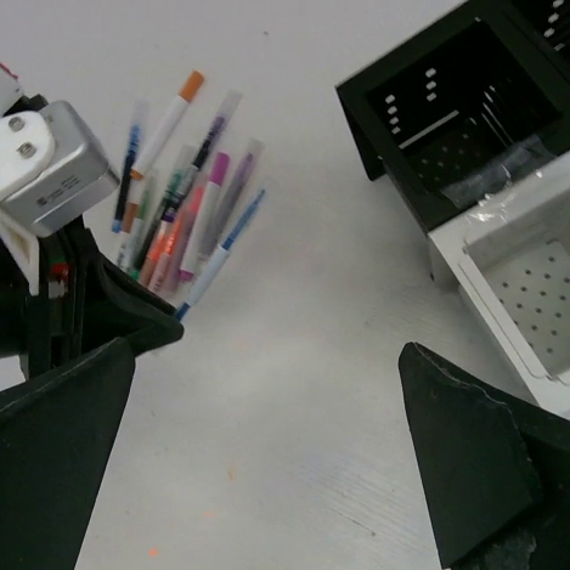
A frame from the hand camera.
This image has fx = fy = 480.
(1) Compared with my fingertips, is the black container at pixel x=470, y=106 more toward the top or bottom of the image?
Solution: top
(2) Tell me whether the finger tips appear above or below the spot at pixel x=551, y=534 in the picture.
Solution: above
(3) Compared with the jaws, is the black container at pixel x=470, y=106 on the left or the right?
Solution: right
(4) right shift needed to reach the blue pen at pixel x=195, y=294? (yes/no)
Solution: no
